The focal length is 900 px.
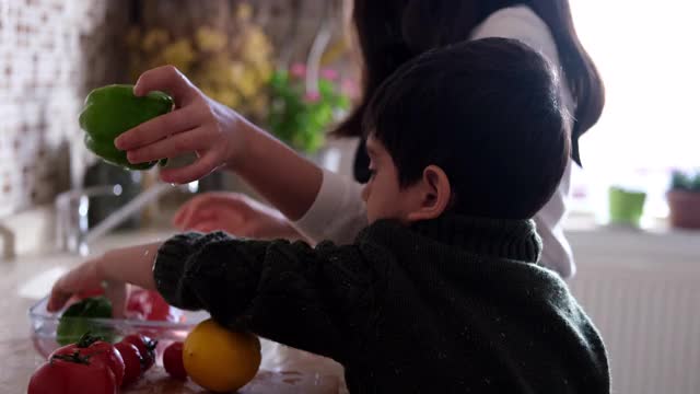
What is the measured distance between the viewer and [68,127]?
191 cm

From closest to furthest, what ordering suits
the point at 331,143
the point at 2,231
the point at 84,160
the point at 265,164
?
the point at 265,164, the point at 2,231, the point at 84,160, the point at 331,143

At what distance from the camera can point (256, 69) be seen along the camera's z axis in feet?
7.23

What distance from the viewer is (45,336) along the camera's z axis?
3.56 feet

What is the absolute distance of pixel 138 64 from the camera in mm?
2205

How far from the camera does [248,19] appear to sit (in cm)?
235

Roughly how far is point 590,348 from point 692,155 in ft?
6.45

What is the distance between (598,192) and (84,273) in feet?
6.55

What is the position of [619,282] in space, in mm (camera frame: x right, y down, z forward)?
(700, 223, 2336)

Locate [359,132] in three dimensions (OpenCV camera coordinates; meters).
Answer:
(0.01, -0.10, 1.37)

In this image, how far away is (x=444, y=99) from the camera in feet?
2.67

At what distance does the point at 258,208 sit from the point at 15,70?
24.3 inches

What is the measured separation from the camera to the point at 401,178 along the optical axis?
850mm

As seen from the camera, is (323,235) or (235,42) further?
(235,42)

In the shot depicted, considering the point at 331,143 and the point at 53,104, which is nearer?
the point at 53,104

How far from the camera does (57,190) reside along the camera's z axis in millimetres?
1859

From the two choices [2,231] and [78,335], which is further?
[2,231]

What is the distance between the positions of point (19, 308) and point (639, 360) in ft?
5.42

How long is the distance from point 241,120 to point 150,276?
0.19 meters

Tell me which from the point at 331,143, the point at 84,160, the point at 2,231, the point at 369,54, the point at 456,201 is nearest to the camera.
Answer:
the point at 456,201

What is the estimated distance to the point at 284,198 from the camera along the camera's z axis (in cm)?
110

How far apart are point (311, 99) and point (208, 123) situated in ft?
4.34

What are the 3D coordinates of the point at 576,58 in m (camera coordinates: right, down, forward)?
(0.27, -0.17, 1.08)
